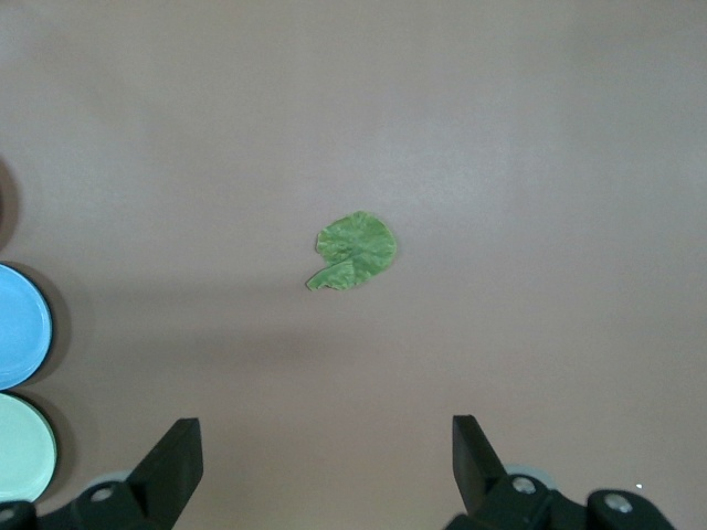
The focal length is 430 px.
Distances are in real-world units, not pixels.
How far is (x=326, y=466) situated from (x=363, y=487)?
0.070m

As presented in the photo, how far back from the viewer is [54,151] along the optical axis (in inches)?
24.76

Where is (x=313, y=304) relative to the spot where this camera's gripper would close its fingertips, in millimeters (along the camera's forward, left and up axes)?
(490, 55, 3)

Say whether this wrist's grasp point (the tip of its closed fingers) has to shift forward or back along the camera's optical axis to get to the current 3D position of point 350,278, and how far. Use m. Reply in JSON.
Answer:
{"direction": "forward", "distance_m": 0.486}

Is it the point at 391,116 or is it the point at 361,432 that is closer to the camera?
the point at 391,116

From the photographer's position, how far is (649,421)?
676 mm

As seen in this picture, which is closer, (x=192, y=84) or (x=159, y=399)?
(x=192, y=84)

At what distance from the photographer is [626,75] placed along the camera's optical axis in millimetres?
623

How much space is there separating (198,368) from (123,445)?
0.585 feet

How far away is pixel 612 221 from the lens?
2.113ft

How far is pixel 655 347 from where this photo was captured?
2.179 ft

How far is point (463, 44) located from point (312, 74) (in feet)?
0.736

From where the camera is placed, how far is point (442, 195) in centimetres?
63.9

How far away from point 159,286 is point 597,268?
67.0 centimetres

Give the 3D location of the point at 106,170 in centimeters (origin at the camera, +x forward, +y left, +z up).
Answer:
(63.2, 37.2, 14.3)

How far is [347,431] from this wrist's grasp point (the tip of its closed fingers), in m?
0.549

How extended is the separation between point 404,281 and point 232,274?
0.859ft

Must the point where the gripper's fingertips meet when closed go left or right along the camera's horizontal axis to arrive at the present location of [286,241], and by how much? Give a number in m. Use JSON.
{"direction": "left", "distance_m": 0.094}

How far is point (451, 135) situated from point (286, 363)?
16.78 inches

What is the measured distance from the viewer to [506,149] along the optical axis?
0.632 metres

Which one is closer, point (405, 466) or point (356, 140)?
point (356, 140)

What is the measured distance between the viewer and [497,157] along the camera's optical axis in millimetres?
634

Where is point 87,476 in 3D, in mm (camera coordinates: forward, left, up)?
(679, 430, -337)

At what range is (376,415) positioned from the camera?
0.672m

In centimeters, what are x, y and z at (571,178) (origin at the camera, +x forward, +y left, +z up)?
(63.7, -32.3, 13.3)
